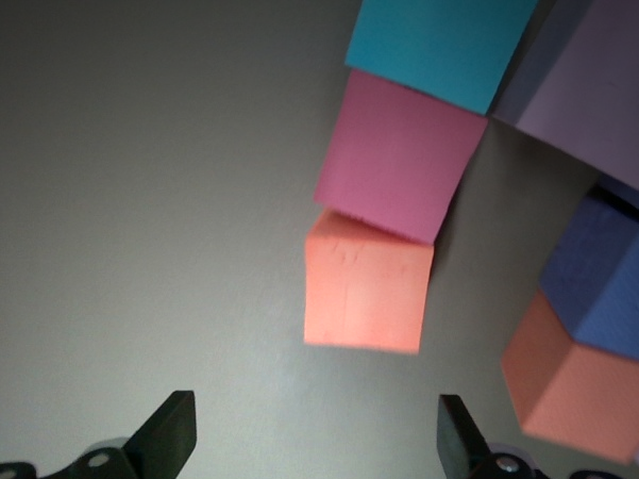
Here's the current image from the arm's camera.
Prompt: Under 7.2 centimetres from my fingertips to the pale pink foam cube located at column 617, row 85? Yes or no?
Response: No

